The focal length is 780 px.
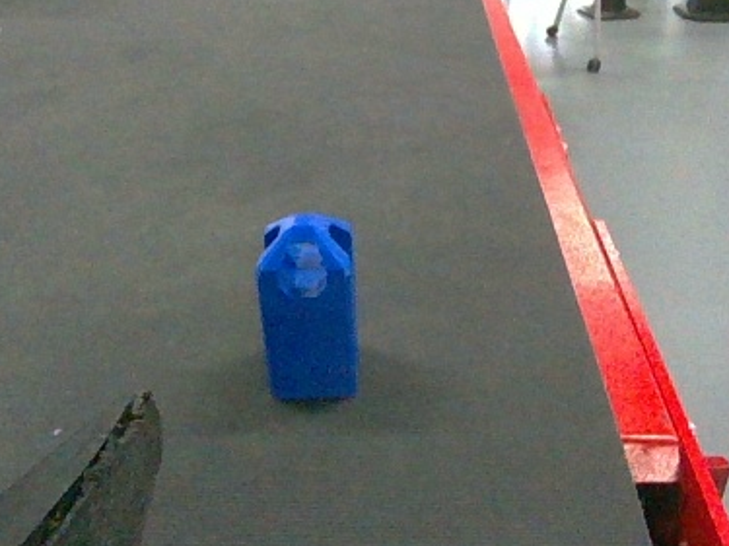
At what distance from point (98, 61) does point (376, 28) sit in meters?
0.354

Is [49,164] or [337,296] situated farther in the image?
[49,164]

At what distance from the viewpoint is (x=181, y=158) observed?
2.258 feet

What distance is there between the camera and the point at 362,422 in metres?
0.401

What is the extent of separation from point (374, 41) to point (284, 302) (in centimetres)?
67.2

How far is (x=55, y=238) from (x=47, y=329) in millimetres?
115

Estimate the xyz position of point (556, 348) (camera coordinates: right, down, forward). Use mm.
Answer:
(110, 43, 445)

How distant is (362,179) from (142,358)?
0.263 meters

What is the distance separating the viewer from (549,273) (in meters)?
0.513

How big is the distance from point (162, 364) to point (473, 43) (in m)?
0.666

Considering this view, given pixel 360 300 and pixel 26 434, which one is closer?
pixel 26 434

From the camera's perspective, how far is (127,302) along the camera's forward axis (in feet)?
1.640

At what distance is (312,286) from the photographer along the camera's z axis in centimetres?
37.9

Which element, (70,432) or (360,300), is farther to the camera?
(360,300)

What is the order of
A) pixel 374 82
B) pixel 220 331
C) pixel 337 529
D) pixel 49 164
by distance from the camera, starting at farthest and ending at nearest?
1. pixel 374 82
2. pixel 49 164
3. pixel 220 331
4. pixel 337 529

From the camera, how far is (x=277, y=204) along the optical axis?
60.9cm

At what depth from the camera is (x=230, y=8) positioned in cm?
110.7

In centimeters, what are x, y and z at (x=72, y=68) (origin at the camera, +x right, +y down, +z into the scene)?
(-33.7, -23.7, 90.3)

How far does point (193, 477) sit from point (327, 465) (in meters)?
0.063

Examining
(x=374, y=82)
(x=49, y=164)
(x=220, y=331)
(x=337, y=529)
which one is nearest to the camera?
(x=337, y=529)

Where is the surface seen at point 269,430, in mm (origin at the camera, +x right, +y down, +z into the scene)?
(-48, 79, 399)

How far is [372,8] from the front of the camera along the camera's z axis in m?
1.097

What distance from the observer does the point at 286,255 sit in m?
0.373
